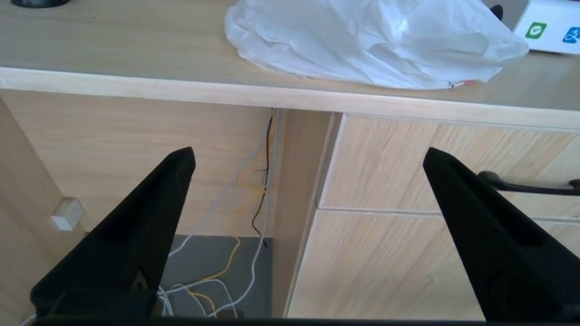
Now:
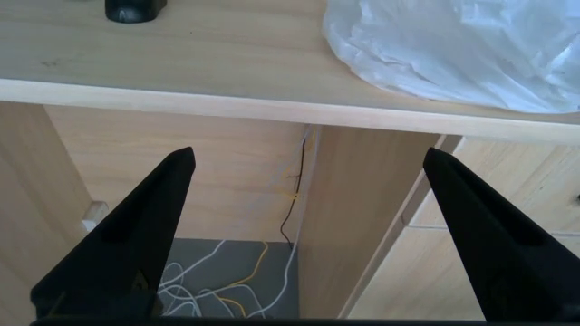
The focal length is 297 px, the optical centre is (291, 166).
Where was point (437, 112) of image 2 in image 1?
[305, 89]
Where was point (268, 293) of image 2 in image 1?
[239, 288]
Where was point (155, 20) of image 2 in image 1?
[62, 5]
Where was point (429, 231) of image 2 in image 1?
[341, 214]
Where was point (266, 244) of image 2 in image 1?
[238, 239]
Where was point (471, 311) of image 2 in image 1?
[411, 300]
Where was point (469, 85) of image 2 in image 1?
[338, 62]
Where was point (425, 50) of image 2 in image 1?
[298, 28]
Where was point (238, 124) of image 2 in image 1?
[201, 118]
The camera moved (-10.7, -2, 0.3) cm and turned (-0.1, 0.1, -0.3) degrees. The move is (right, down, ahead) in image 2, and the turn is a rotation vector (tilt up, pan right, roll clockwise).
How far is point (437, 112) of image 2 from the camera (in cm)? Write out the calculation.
In image 1: (305, 89)
Lens distortion: small
With the camera's turn undone = (305, 89) rotated by (0.1, -0.1, 0.3) degrees = (305, 89)
Parallax in x = 305 - 437 = -132 px
Pixels from centre = 305 - 291 = 14 px
Depth = (focal length · move right - pixels from centre · move ahead) / parallax = (297 · (-10.7) - 14 · 0.3) / (-132) = (-3177.9 - 4.2) / (-132) = -3182.1 / (-132) = 24.1 cm
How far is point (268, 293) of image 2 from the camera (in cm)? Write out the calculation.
In image 1: (239, 288)
Lens distortion: small
With the camera's turn undone = (239, 288) rotated by (0.1, -0.1, 0.3) degrees = (238, 287)
Parallax in x = 238 - 268 = -30 px
Pixels from centre = 238 - 291 = -53 px
Depth = (focal length · move right - pixels from centre · move ahead) / parallax = (297 · (-10.7) - (-53) · 0.3) / (-30) = (-3177.9 - (-15.9)) / (-30) = -3162 / (-30) = 105.4 cm
